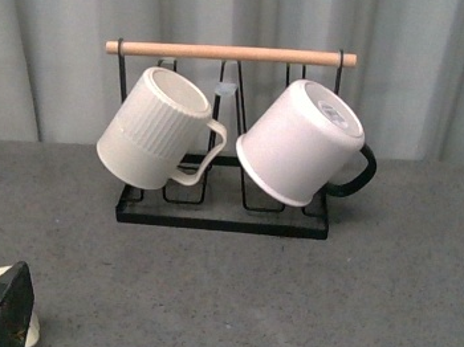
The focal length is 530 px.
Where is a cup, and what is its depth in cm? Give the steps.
Location: (166, 111)
Opposite edges: (133, 184), (197, 89)
Size in the image = sqrt((197 - 133)**2 + (184 - 89)**2) = 115 px
Physical size ~ 11.3 cm
Depth = focal length * physical size / size in the image = 530 * 11.3 / 115 = 52.1 cm
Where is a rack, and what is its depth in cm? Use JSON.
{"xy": [226, 203], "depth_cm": 59.3}
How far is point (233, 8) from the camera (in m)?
0.609
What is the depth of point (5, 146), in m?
0.709
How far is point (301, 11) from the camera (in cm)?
63.2
